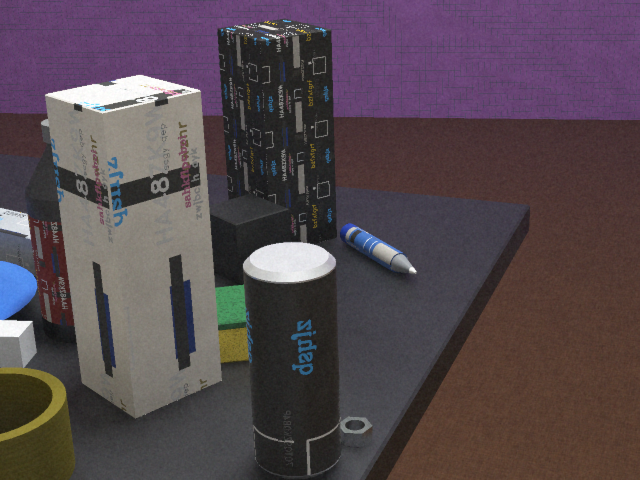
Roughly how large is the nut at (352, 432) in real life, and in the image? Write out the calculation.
Actual size ≈ 2.0 cm
Endpoints: (341, 432), (372, 432)
Apparent size = 372 - 341 = 31 px
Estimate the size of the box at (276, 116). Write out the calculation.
Actual size ≈ 16.6 cm
Endpoints: (274, 20), (279, 204)
Apparent size = sqrt((279 - 274)^2 + (204 - 20)^2) = 184 px
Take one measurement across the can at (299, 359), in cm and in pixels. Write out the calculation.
Actual size ≈ 5.1 cm
Endpoints: (249, 361), (338, 359)
Apparent size = sqrt((338 - 249)^2 + (361 - 359)^2) = 89 px
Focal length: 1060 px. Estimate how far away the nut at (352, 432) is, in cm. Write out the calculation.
Distance from the camera = focal length * actual size / apparent size = 1060 * 2.0 / 31 = 68.4 cm
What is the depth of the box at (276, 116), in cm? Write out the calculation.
Distance from the camera = focal length * actual size / apparent size = 1060 * 16.6 / 184 = 95.6 cm
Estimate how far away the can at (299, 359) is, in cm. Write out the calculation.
Distance from the camera = focal length * actual size / apparent size = 1060 * 5.1 / 89 = 60.7 cm
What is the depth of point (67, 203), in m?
0.690
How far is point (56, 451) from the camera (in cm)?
62.2
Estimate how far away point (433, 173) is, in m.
3.415
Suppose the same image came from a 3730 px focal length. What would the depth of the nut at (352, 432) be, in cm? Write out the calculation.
Distance from the camera = focal length * actual size / apparent size = 3730 * 2.0 / 31 = 240.6 cm
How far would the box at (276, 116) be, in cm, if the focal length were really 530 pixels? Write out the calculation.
Distance from the camera = focal length * actual size / apparent size = 530 * 16.6 / 184 = 47.8 cm
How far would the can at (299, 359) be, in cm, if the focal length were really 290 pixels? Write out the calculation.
Distance from the camera = focal length * actual size / apparent size = 290 * 5.1 / 89 = 16.6 cm
